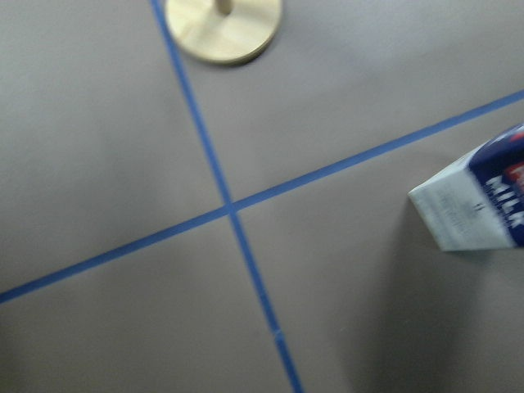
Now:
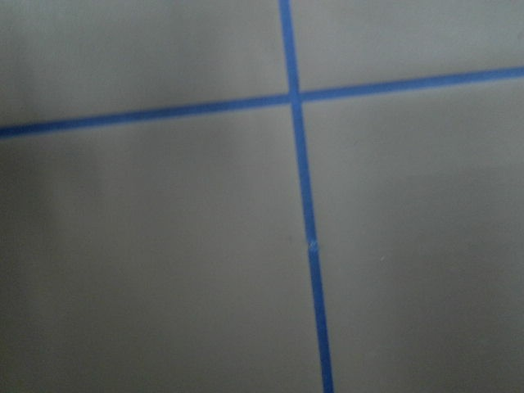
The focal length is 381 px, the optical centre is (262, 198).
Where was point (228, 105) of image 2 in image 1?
[175, 229]
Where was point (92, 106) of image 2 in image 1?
[59, 259]
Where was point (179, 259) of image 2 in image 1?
[161, 379]
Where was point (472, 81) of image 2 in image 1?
[371, 158]
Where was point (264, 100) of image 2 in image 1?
[205, 217]
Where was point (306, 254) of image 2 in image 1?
[275, 343]
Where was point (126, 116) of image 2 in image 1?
[89, 261]
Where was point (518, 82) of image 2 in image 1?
[409, 149]
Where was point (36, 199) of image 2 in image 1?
[21, 355]
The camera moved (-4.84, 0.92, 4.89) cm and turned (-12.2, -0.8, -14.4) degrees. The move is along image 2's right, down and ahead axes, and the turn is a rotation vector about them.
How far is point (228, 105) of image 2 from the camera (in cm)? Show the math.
In image 1: (175, 229)
Lens distortion: small
With the camera's turn undone = (175, 229) rotated by (12.2, 0.8, 14.4) degrees = (185, 126)
Parallax in x = 185 - 228 = -43 px
Pixels from centre = 185 - 262 = -77 px
Depth = (focal length * move right - pixels from centre * move ahead) / parallax = (381 * (-4.84) - (-77) * 4.89) / (-43) = (-1844.04 - (-376.53)) / (-43) = -1467.51 / (-43) = 34.1 cm
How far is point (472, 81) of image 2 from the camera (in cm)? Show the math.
In image 1: (371, 158)
Lens distortion: small
With the camera's turn undone = (371, 158) rotated by (12.2, 0.8, 14.4) degrees = (398, 104)
Parallax in x = 398 - 472 = -74 px
Pixels from centre = 398 - 262 = 136 px
Depth = (focal length * move right - pixels from centre * move ahead) / parallax = (381 * (-4.84) - 136 * 4.89) / (-74) = (-1844.04 - 665.04) / (-74) = -2509.08 / (-74) = 33.9 cm
